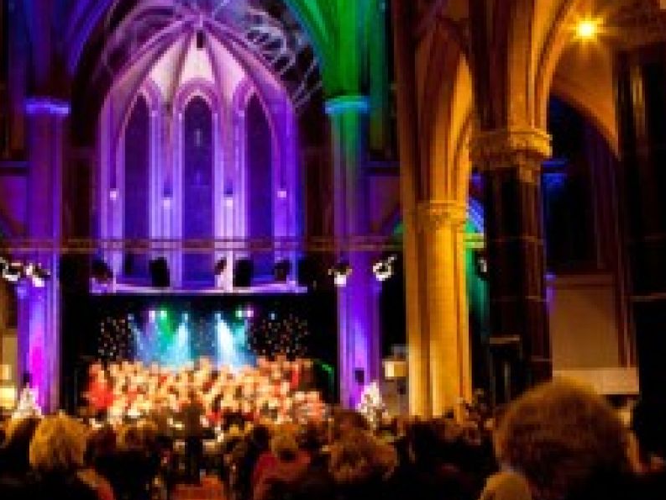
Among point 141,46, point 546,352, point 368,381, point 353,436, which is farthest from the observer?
point 141,46

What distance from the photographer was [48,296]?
23.7 metres

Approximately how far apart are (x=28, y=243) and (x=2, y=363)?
632 cm

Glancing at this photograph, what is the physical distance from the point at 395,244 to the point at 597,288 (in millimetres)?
5102

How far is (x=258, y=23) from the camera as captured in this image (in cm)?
3091

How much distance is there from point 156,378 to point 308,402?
431cm

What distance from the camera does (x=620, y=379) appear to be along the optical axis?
67.6 ft

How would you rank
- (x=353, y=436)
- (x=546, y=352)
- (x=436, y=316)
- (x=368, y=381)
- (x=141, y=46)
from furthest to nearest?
(x=141, y=46), (x=368, y=381), (x=436, y=316), (x=546, y=352), (x=353, y=436)

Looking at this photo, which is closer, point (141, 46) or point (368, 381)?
point (368, 381)

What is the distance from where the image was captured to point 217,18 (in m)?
31.4

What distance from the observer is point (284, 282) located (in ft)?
94.2

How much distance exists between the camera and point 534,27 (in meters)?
14.6

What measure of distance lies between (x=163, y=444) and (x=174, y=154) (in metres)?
19.0

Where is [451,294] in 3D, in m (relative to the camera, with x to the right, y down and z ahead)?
(2.08, 0.80, 16.56)

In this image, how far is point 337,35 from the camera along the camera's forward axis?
2517 cm

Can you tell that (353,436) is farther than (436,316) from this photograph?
No

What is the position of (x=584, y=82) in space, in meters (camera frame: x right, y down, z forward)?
(5.11, -3.41, 19.54)

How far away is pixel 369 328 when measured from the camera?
23.5m

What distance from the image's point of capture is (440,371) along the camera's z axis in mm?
16220

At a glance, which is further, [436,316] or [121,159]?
[121,159]

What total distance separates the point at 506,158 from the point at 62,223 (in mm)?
15437

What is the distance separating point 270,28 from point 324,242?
1023 centimetres

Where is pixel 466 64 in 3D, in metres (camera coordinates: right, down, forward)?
(2.23, -3.14, 15.93)
